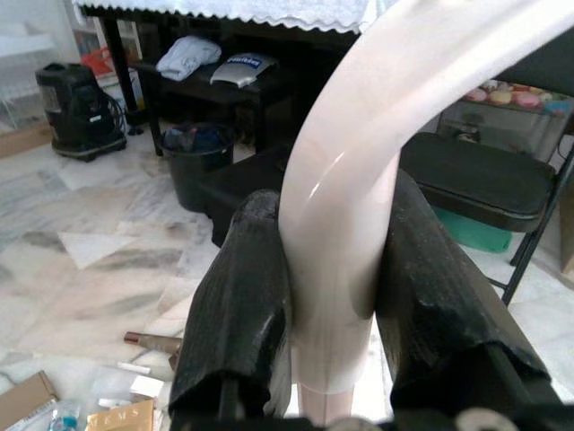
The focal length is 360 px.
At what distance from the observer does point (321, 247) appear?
6.5cm

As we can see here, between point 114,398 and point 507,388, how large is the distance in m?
0.942

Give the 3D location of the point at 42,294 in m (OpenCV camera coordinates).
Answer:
(-0.721, 0.254, 1.066)

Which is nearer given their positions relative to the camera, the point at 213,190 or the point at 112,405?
the point at 112,405

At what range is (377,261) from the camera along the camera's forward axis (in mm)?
69

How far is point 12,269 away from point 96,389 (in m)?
0.572

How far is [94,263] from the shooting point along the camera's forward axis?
117.3 cm

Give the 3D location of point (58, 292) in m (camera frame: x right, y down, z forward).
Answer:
(-0.678, 0.250, 1.073)

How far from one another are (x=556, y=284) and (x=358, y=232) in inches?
55.08

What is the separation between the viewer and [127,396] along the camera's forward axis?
32.10 inches

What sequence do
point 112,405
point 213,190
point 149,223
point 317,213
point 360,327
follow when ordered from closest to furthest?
point 317,213, point 360,327, point 112,405, point 213,190, point 149,223

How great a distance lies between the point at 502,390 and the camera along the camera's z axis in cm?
7.7

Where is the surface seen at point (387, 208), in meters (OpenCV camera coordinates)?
(0.018, 0.000, 0.066)

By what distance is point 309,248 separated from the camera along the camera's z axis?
6.6 centimetres

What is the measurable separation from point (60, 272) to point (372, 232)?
4.305ft

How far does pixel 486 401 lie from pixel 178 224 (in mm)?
1345

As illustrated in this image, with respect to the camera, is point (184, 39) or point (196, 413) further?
point (184, 39)

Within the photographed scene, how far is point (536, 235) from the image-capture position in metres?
0.877

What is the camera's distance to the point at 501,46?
0.255ft

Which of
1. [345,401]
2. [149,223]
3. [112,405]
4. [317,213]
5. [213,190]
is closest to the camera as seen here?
[317,213]

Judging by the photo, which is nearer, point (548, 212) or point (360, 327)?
point (360, 327)

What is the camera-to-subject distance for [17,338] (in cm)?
94.9

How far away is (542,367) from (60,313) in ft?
3.889
